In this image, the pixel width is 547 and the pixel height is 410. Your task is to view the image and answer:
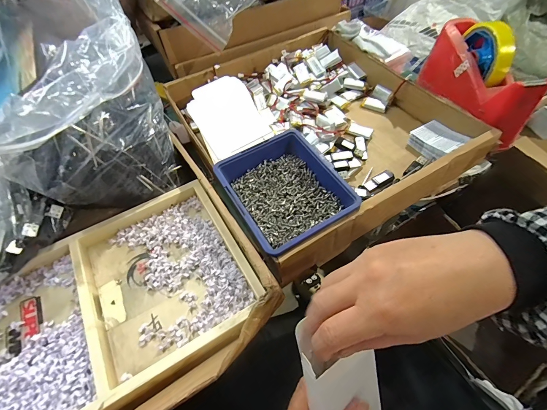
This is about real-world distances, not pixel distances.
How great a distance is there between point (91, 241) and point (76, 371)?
142 millimetres

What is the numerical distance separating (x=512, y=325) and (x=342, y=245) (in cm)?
17.0

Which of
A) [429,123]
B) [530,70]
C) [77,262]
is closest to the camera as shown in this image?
[77,262]

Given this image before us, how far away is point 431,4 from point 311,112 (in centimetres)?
104.2

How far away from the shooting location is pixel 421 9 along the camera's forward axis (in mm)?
1095

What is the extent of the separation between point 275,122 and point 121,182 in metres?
0.24

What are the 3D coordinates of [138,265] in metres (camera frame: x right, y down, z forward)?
(-0.159, 0.072, 0.329)

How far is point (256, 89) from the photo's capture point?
0.51 meters

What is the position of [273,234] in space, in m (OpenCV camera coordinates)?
(0.000, 0.033, 0.311)

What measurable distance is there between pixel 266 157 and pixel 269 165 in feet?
0.04

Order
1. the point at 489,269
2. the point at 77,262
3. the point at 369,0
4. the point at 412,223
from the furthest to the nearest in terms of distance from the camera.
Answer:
the point at 369,0
the point at 412,223
the point at 77,262
the point at 489,269

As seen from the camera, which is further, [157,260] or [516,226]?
[157,260]

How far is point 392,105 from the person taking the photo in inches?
19.06

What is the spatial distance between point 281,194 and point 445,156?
0.21 meters

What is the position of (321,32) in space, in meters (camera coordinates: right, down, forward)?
(0.092, -0.331, 0.539)

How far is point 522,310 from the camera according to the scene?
0.18 m

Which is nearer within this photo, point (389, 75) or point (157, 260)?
point (157, 260)

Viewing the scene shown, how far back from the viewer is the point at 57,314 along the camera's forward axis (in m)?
0.30

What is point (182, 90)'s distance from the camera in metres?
0.48

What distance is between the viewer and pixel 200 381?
0.795ft

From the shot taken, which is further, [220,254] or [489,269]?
[220,254]

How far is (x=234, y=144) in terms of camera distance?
412 millimetres

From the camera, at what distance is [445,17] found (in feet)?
3.40
